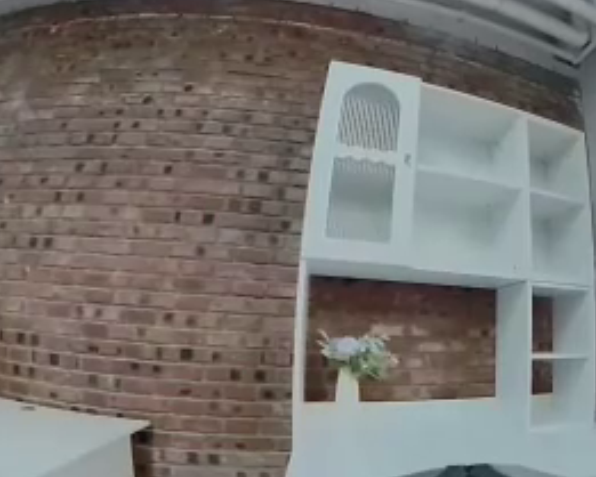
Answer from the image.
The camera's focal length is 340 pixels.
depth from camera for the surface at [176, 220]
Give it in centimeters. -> approximately 137.1 cm
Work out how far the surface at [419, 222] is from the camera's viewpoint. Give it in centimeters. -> approximately 123.3 cm
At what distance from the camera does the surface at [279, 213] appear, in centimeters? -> approximately 135.4 cm
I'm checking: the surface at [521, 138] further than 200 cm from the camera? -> no
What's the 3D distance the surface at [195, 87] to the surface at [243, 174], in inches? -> approximately 18.2 in
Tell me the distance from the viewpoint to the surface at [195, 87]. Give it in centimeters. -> approximately 152.1 cm
